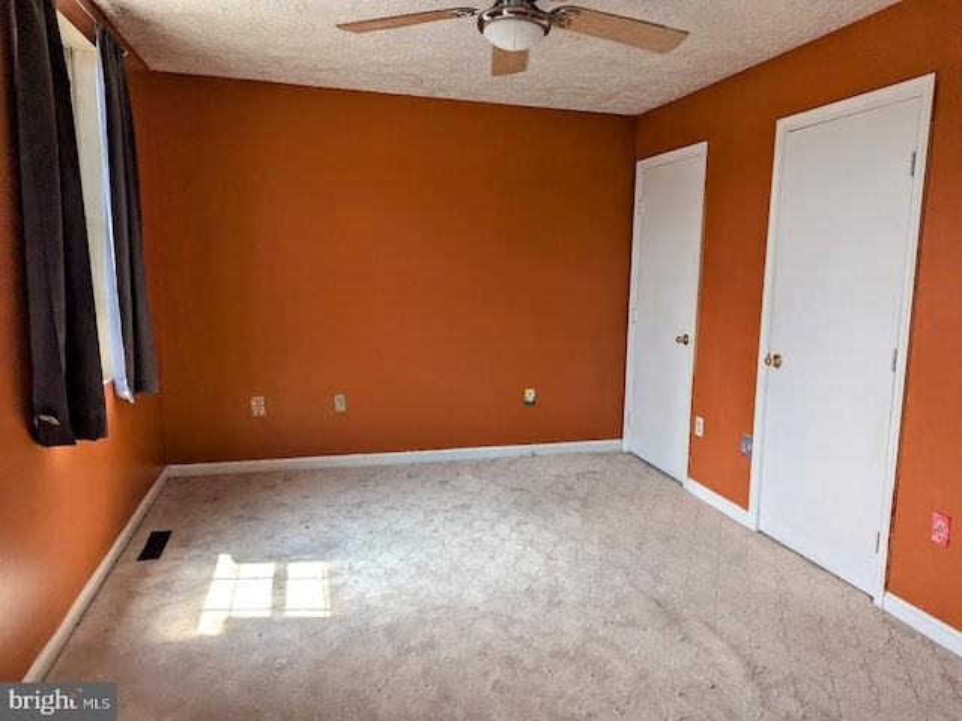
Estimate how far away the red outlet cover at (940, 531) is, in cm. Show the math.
Opposite edges: (942, 513), (939, 545)
Physical size: about 11.7 cm
Size in the image = sqrt((942 - 939)^2 + (545 - 513)^2) = 32 px
Focal length: about 620 px
Distance = focal length * physical size / size in the image = 620 * 11.7 / 32 = 226.7 cm
